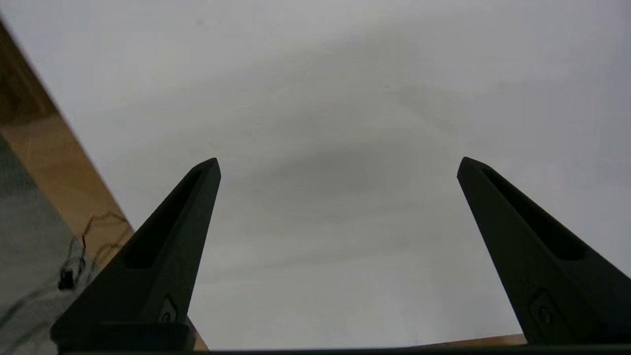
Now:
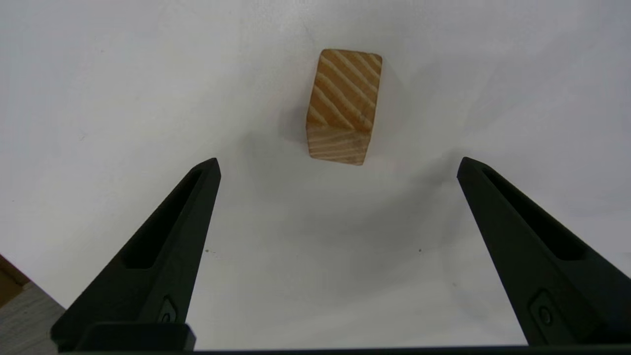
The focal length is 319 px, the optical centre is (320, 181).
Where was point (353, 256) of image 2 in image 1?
[323, 56]
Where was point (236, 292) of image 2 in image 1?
[215, 77]
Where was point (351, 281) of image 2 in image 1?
[315, 82]
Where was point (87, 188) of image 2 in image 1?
out of view
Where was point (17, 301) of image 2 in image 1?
out of view
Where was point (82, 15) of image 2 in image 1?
out of view
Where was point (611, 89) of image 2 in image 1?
out of view
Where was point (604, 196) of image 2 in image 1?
[502, 38]
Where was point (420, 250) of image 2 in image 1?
[374, 61]
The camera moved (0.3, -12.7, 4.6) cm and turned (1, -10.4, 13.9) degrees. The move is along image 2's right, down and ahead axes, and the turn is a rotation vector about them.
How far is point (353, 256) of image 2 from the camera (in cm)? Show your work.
Same point in image 1: (323, 56)
Lens distortion: small
With the camera's turn undone = (323, 56) rotated by (-1, 10.4, -13.9) degrees = (351, 57)
Parallax in y = 57 - 256 = -199 px
Pixels from centre = 57 - 181 = -124 px
Depth = (focal length · move down - pixels from centre · move ahead) / parallax = (319 · (-12.7) - (-124) · 4.6) / (-199) = (-4051.3 - (-570.4)) / (-199) = -3480.9 / (-199) = 17.5 cm
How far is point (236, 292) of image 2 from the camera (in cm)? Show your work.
Same point in image 1: (215, 77)
Lens distortion: small
With the camera's turn undone = (215, 77) rotated by (-1, 10.4, -13.9) degrees = (256, 108)
Parallax in y = 108 - 292 = -184 px
Pixels from centre = 108 - 181 = -73 px
Depth = (focal length · move down - pixels from centre · move ahead) / parallax = (319 · (-12.7) - (-73) · 4.6) / (-184) = (-4051.3 - (-335.8)) / (-184) = -3715.5 / (-184) = 20.2 cm
